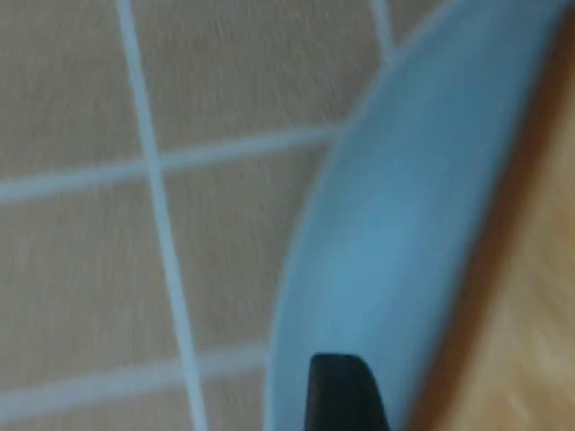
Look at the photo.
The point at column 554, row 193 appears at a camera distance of 16.7 cm.
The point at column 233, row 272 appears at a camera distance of 16.0 cm.
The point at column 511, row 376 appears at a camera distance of 16.8 cm.
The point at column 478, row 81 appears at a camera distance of 16.2 cm.
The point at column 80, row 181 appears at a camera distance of 15.5 cm.
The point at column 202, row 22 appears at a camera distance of 15.7 cm.
